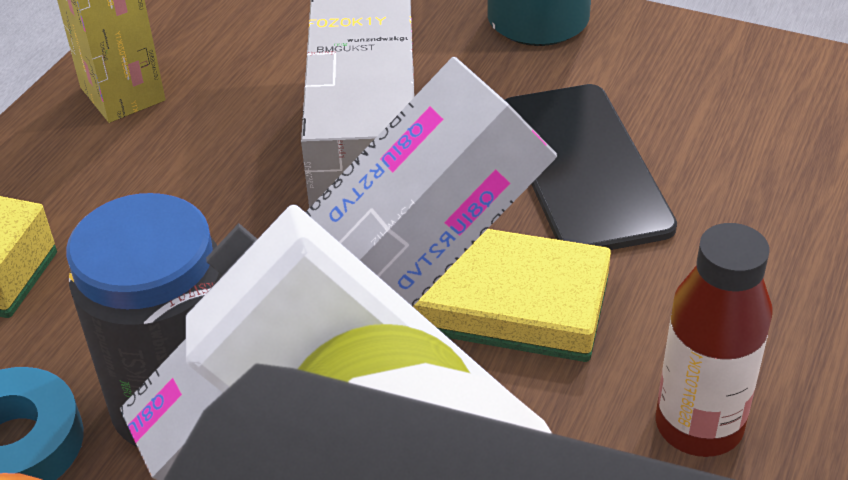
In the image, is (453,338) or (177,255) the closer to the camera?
(177,255)

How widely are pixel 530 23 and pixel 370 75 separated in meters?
0.192

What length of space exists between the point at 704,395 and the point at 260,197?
1.011 ft

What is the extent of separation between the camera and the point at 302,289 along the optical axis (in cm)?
36.7

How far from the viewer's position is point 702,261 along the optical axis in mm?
559

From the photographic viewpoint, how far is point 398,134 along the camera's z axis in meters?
0.490

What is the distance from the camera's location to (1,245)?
0.695m

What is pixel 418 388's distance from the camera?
0.300 m

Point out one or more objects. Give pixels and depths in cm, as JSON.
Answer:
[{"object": "phone", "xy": [593, 171], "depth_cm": 77.2}, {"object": "sponge", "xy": [522, 295], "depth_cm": 67.7}]

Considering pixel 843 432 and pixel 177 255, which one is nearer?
pixel 177 255

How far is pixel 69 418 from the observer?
0.633m

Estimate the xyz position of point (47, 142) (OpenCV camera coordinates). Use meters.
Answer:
(-0.242, -0.063, 0.820)

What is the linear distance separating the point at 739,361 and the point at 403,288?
0.593ft

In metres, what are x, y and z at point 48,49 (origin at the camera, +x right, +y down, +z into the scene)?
(-0.575, -0.292, 1.953)

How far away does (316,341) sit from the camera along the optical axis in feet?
1.220

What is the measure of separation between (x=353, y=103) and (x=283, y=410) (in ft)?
1.495

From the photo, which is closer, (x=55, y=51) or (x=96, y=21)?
(x=96, y=21)

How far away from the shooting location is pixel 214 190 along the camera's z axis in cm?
78.2
